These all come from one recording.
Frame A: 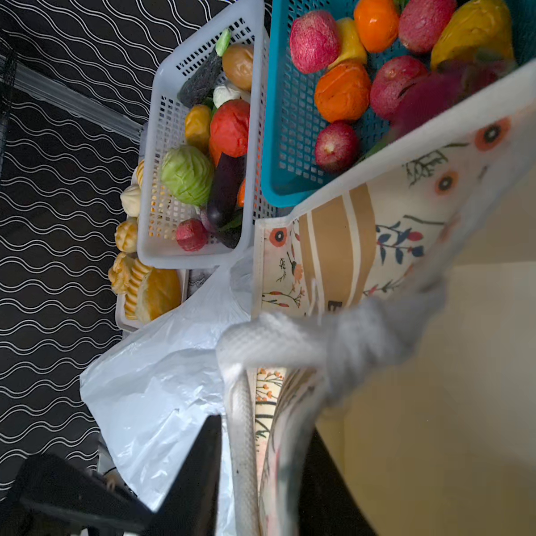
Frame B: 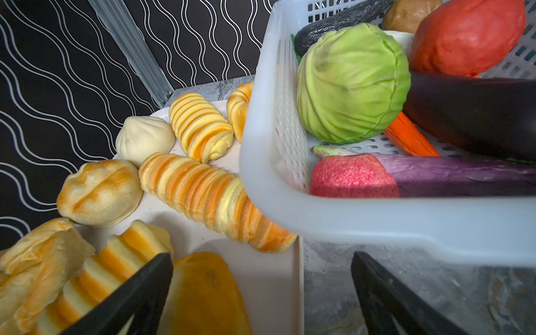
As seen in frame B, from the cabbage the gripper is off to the left.
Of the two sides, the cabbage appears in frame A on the left.
